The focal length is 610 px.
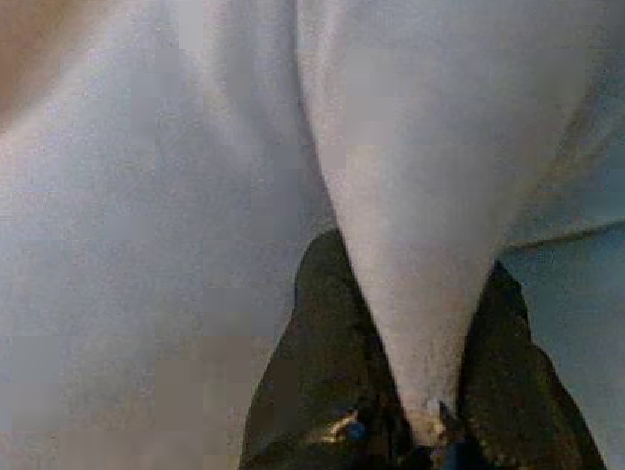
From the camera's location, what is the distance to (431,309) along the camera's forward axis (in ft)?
0.22

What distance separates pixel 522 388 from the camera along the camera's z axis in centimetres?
6.4

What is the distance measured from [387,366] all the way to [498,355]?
1.3 centimetres

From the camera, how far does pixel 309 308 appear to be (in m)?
0.07

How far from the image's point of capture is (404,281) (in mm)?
64

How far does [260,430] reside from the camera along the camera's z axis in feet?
0.21

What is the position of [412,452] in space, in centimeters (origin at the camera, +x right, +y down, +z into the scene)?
(1.0, 2.2, 6.2)

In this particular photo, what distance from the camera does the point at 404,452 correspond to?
0.06 metres

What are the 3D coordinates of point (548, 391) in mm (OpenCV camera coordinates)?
(26, 17, 65)

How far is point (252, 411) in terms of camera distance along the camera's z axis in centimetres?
6.7

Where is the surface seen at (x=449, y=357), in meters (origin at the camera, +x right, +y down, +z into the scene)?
(0.015, 0.014, 0.067)

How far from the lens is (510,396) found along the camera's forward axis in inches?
2.48

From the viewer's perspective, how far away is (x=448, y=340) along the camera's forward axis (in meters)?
0.07
